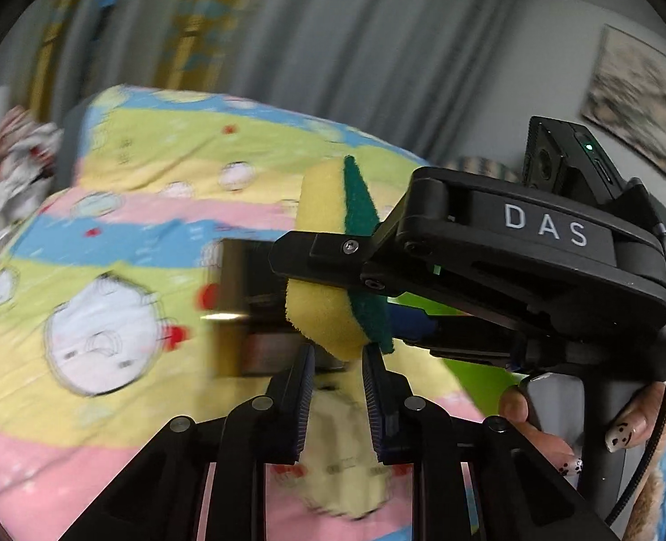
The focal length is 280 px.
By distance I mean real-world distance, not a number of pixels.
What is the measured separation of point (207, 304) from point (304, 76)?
94.6 centimetres

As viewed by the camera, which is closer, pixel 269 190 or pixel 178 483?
pixel 178 483

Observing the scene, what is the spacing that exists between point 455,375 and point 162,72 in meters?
1.16

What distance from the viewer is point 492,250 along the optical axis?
4.6 cm

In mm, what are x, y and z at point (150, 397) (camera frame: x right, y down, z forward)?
(-165, 112, 189)

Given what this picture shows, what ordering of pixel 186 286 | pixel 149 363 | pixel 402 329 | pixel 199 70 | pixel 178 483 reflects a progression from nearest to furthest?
1. pixel 178 483
2. pixel 402 329
3. pixel 149 363
4. pixel 186 286
5. pixel 199 70

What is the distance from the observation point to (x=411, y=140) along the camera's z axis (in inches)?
50.13

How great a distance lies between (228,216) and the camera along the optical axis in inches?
18.65

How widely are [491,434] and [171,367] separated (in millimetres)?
265

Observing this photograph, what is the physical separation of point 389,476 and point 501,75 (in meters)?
1.87

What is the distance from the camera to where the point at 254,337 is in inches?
8.24

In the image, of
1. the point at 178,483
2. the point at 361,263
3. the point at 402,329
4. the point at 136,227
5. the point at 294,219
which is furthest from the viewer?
the point at 294,219

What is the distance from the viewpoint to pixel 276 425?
0.242ft

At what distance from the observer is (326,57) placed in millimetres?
825

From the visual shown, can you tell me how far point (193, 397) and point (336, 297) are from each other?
0.653 ft

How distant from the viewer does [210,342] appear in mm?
267

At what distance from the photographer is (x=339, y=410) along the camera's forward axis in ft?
0.83

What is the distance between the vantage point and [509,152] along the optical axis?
116.1 centimetres

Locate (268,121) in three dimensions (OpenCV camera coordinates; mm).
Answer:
(-152, -349, 565)

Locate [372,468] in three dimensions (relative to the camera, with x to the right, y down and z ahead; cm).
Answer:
(3.6, 18.1, 20.4)

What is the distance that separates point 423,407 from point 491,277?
0.145ft
